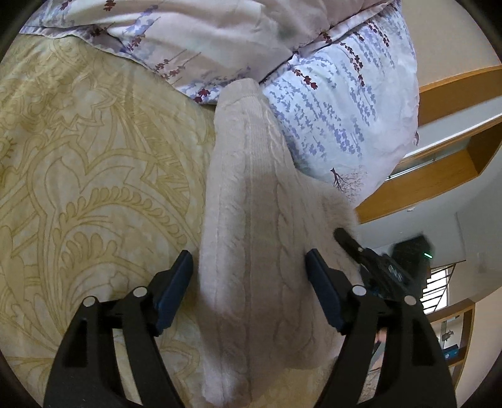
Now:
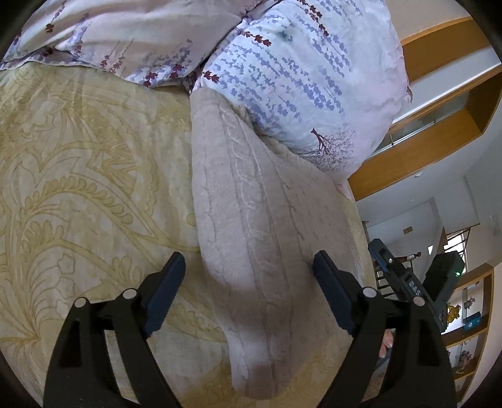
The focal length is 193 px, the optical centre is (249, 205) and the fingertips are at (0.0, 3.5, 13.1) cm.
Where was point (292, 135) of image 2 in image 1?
[315, 171]
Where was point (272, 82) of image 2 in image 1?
[311, 124]
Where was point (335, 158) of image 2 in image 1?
[345, 194]
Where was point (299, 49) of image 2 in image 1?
[339, 96]
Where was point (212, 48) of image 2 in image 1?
[263, 78]
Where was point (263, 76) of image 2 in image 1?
[305, 117]
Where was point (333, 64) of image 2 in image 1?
[363, 113]
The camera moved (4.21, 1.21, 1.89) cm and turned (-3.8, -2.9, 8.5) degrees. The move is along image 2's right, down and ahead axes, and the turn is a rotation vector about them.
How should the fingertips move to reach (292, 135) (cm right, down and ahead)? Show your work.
In image 1: (315, 171)
Lens distortion: small
Corrected for the turn = (315, 171) rotated by (3.8, 2.9, -8.5) degrees = (320, 146)
Parallax in x = 320 - 292 = 28 px
Pixels from centre = 320 - 249 = 71 px
Depth = (focal length × move right - pixels from centre × move ahead) / parallax = (193 × 4.21 - 71 × 1.89) / 28 = (812.53 - 134.19) / 28 = 678.34 / 28 = 24.2 cm
Right of the camera ≈ 5.7 cm
Down from the camera ≈ -9.4 cm
Offset = (right, down, depth) - fingertips = (5.7, -9.4, 24.2) - (0.0, 3.5, 13.1) = (5.7, -12.9, 11.1) cm
If I closed now, would that point be between the fingertips? no
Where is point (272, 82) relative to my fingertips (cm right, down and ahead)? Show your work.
In image 1: (311, 124)
Lens distortion: significant, but it mostly cancels in the depth
Corrected for the turn = (311, 124) rotated by (3.8, 2.9, -8.5) degrees = (310, 97)
Parallax in x = 310 - 272 = 38 px
Pixels from centre = 310 - 249 = 61 px
Depth = (focal length × move right - pixels from centre × move ahead) / parallax = (193 × 4.21 - 61 × 1.89) / 38 = (812.53 - 115.29) / 38 = 697.24 / 38 = 18.3 cm
Right of the camera ≈ 2.6 cm
Down from the camera ≈ -13.7 cm
Offset = (right, down, depth) - fingertips = (2.6, -13.7, 18.3) - (0.0, 3.5, 13.1) = (2.6, -17.2, 5.2) cm
If I closed now, would that point be between the fingertips? no
